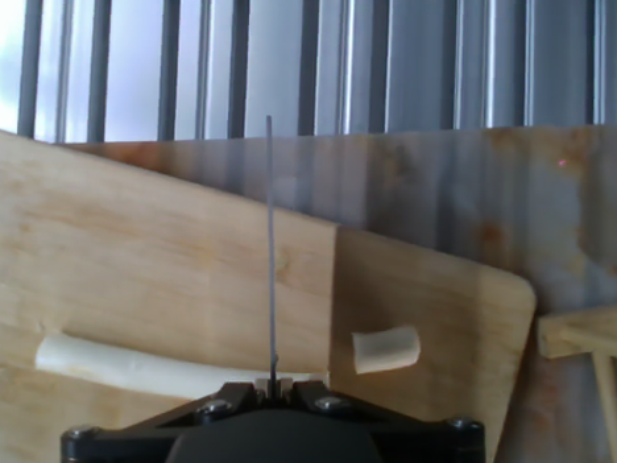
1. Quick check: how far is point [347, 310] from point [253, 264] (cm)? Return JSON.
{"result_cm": 5.5}
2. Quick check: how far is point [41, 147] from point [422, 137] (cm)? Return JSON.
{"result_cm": 20.8}
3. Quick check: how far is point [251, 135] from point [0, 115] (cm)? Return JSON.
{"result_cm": 14.2}
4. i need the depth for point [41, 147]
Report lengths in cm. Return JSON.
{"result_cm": 31.4}
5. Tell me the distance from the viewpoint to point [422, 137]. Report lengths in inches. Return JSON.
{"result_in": 13.2}
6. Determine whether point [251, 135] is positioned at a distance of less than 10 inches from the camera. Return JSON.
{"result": false}
